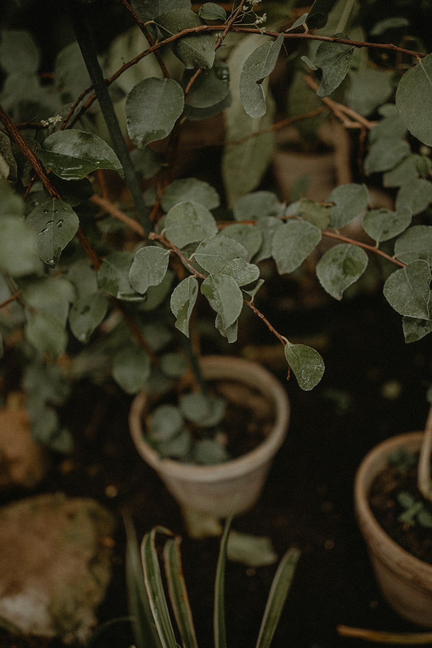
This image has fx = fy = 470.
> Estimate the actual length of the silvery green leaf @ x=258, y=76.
5.6 cm
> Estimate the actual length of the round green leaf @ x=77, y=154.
5.2 cm
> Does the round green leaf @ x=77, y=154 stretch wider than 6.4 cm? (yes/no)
no
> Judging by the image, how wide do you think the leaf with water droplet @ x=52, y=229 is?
3.4 cm
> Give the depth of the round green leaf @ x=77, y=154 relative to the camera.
31.4 cm
